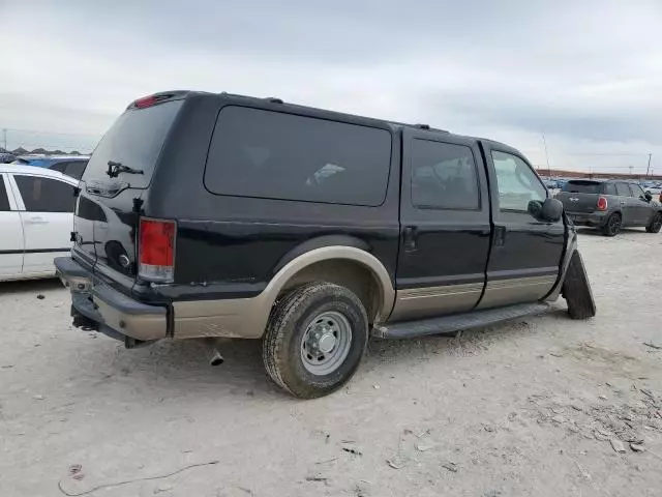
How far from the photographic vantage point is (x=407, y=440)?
3.26 meters

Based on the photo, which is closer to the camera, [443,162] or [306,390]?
[306,390]

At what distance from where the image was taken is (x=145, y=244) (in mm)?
3088

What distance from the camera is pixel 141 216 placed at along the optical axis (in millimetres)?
3100

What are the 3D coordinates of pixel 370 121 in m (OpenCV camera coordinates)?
(0.30, -0.95, 4.05)

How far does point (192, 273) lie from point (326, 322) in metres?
1.09

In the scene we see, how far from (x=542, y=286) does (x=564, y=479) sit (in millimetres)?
2789

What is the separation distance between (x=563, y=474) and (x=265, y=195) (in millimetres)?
2344

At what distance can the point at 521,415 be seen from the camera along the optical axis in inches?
143

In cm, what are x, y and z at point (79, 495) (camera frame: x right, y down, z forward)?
(-122, 119, 261)

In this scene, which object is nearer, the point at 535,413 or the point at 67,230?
the point at 535,413

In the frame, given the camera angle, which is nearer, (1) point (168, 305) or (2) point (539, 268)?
(1) point (168, 305)

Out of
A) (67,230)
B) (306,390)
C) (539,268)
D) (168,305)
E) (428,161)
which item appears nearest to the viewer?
(168,305)

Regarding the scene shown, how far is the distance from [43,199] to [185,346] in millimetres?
3260

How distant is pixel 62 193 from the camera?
6.68m

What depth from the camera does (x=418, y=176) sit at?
4246 millimetres

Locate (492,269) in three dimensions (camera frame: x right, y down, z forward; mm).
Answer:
(1438, 188, 4793)

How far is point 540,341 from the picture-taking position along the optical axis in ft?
17.4

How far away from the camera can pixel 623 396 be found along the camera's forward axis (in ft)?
13.2

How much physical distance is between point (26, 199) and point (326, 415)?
16.0ft

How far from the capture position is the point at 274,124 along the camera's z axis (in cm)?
352

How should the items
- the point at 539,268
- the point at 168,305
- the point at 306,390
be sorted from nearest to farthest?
the point at 168,305
the point at 306,390
the point at 539,268

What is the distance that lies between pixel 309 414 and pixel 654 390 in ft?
8.85
